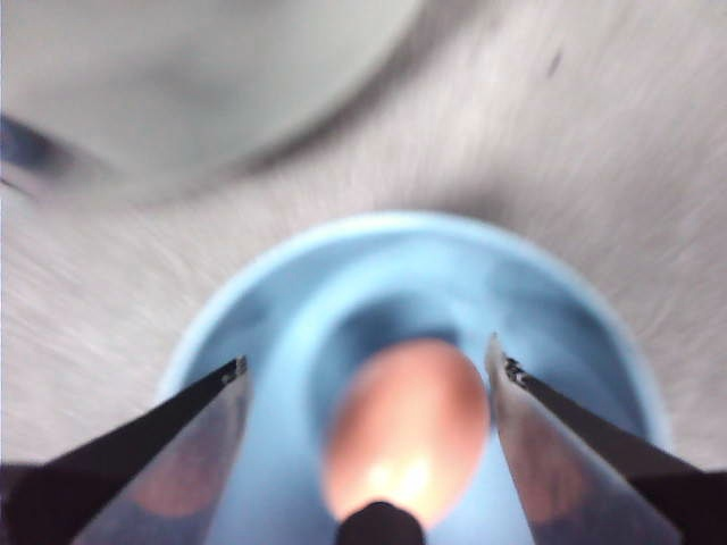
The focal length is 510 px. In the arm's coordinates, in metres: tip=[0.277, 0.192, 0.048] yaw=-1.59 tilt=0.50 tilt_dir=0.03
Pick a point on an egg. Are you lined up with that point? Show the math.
Egg: at (409, 426)
Going straight down, the gripper lands at: (372, 368)
Offset right in the picture ≈ 0.010 m
Offset up in the picture ≈ -0.015 m
Picture right, in the arm's axes = (cos(yaw), sin(yaw)) = (cos(-1.59), sin(-1.59)) = (-0.019, -1.000)
Picture up, in the arm's axes = (-sin(yaw), cos(yaw)) = (1.000, -0.019)
Move = offset right × picture right + offset up × picture up = 0.010 × (-0.019, -1.000) + (-0.015) × (1.000, -0.019) = (-0.015, -0.010) m
New position = tip + move = (0.277, 0.192) + (-0.015, -0.010) = (0.262, 0.182) m
Distance to move = √((-0.015)² + (-0.010)²) = 0.018 m
Lined up (within 0.02 m)? 0.018 < 0.02, so yes
